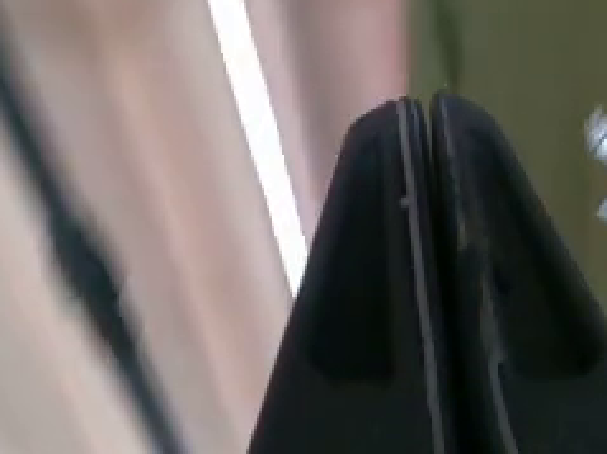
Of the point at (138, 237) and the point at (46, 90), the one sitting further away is the point at (138, 237).
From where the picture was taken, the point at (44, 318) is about 92.1 cm away.
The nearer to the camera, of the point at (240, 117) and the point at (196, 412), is the point at (240, 117).
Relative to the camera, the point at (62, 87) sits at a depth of 72.9 cm.
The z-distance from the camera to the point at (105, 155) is 79.1 cm.
